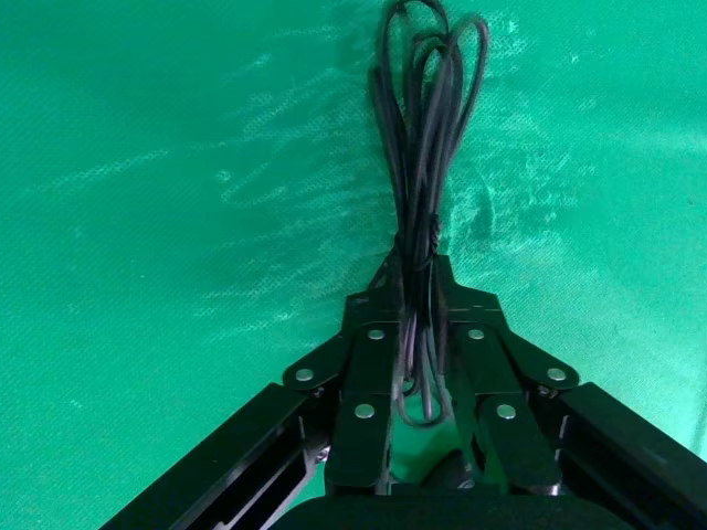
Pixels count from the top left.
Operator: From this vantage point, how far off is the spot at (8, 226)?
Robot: 14.6 centimetres
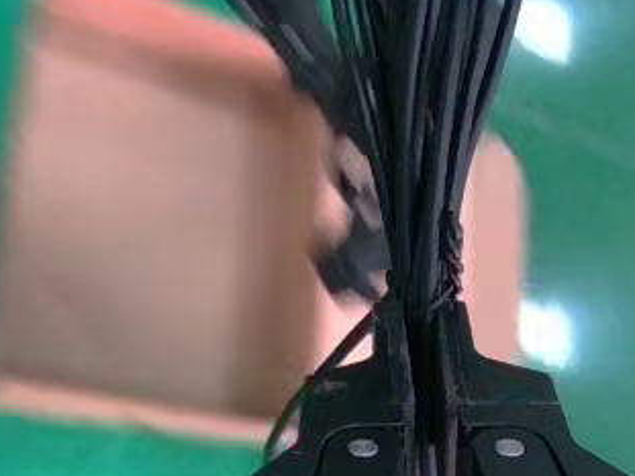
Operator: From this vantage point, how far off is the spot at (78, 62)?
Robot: 55.9 centimetres
